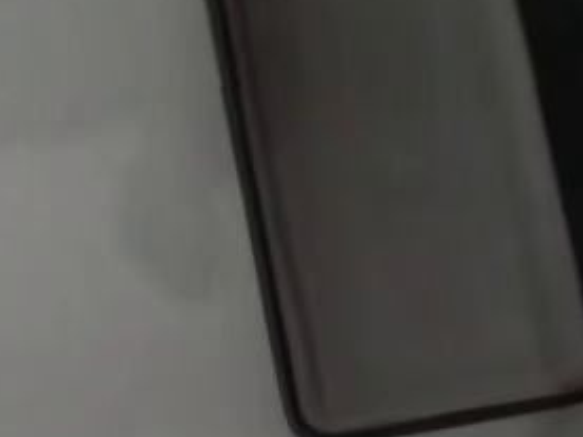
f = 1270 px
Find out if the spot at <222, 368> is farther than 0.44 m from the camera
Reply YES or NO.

NO

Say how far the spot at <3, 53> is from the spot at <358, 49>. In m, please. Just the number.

0.075

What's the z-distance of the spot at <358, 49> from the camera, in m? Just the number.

0.291

